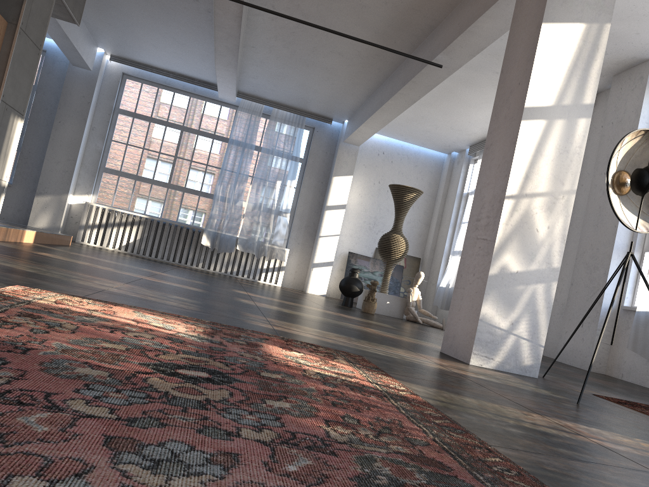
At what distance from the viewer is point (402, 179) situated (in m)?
13.4

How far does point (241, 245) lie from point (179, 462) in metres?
10.8

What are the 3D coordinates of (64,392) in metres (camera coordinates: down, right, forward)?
(0.30, -0.63, 1.25)

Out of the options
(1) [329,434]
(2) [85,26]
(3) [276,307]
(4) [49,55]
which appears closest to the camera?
(1) [329,434]

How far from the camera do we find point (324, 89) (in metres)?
10.9

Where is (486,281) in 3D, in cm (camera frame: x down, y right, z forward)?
(19, 105, 426)

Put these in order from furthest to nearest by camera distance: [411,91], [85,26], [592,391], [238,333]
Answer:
[85,26]
[411,91]
[592,391]
[238,333]

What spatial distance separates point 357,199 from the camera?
1320 centimetres

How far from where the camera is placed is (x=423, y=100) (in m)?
10.3

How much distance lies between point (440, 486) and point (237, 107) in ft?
40.2

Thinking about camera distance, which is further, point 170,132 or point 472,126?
point 170,132

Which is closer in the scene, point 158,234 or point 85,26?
point 85,26

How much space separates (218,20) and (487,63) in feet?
12.6

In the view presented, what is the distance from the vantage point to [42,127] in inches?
460

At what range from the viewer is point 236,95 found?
38.6 feet

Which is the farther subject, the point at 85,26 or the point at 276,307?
the point at 85,26

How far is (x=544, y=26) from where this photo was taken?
4359 mm

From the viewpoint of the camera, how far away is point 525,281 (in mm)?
4322

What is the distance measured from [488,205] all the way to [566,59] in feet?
4.19

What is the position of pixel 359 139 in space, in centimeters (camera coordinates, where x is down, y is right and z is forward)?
(-250, 23, 1209)

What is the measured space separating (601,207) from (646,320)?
1.73m

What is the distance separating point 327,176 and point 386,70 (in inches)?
162

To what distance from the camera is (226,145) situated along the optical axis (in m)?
12.5
